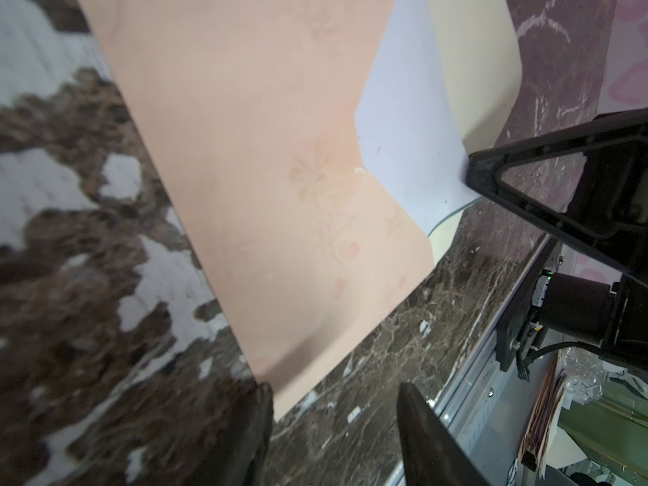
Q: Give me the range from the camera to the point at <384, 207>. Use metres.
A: 0.116
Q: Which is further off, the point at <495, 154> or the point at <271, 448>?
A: point at <495, 154>
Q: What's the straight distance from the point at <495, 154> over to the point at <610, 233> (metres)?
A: 0.058
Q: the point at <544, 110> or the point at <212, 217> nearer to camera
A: point at <212, 217>
